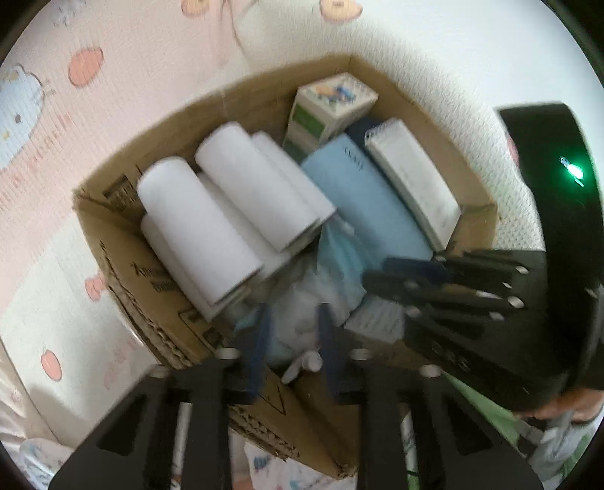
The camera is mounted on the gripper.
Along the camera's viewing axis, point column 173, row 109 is twenty-nine centimetres out.
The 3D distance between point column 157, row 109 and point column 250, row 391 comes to forty-one centimetres.
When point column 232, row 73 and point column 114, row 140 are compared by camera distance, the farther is point column 232, row 73.
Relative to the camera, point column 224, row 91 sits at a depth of fifteen centimetres.
